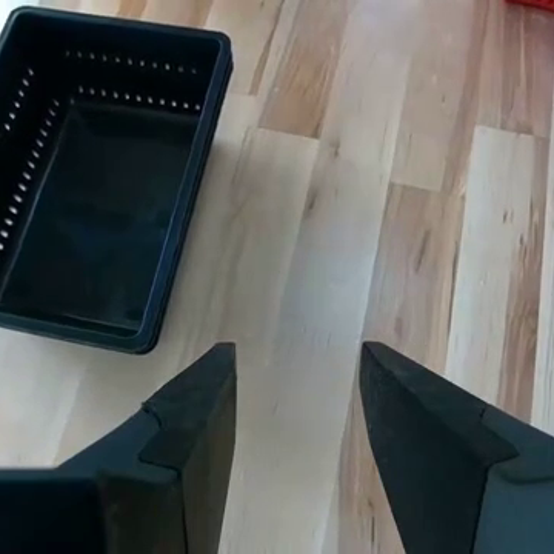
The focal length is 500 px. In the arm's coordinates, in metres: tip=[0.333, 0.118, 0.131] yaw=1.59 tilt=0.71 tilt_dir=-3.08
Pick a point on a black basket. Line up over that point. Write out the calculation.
Black basket: pixel (63, 176)
Where the gripper would land: (293, 424)
Gap right in the picture ≈ -0.128 m
Gap up in the picture ≈ 0.137 m
Picture right, in the arm's axes = (cos(yaw), sin(yaw)) = (cos(1.59), sin(1.59)) = (-0.019, 1.000)
Picture up, in the arm's axes = (-sin(yaw), cos(yaw)) = (-1.000, -0.019)
Move = gap right × picture right + gap up × picture up = -0.128 × (-0.019, 1.000) + 0.137 × (-1.000, -0.019) = (-0.135, -0.131) m
Target = tip + move = (0.333, 0.118) + (-0.135, -0.131) = (0.198, -0.013) m
Length of the move = √((-0.135)² + (-0.131)²) = 0.188 m
Already lined up (within 0.02 m)? 0.188 ≥ 0.02, so no
